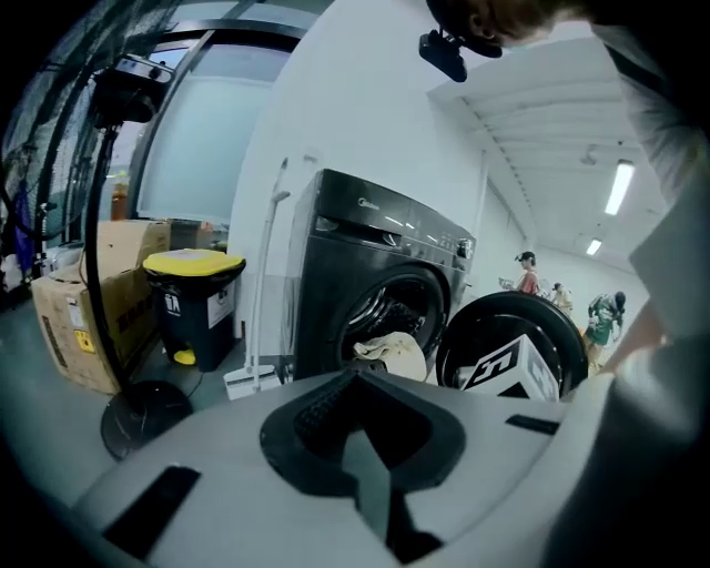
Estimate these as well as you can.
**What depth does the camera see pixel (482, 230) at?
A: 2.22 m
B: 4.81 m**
A: 2.22 m

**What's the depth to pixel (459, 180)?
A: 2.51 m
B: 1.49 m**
B: 1.49 m

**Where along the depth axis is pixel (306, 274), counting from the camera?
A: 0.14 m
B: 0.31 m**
B: 0.31 m

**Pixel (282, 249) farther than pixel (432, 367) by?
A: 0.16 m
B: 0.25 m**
B: 0.25 m

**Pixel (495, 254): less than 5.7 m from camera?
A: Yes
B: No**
A: Yes

